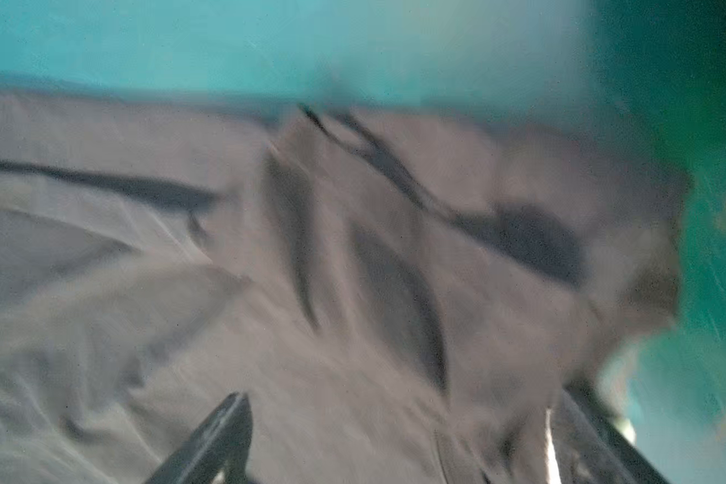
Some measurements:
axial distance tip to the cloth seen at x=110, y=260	15.7cm.
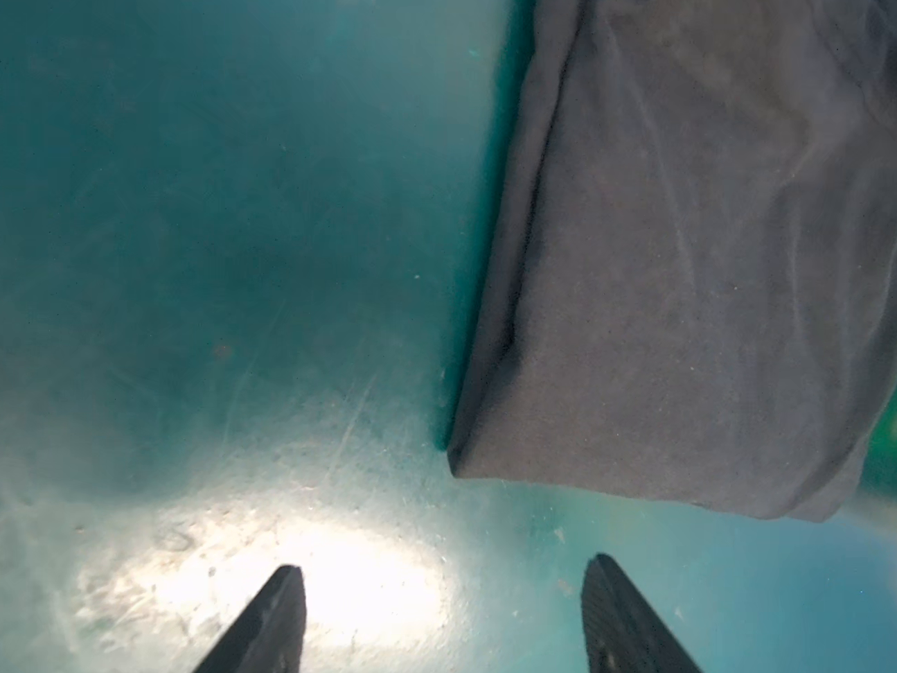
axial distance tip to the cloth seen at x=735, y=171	13.0cm.
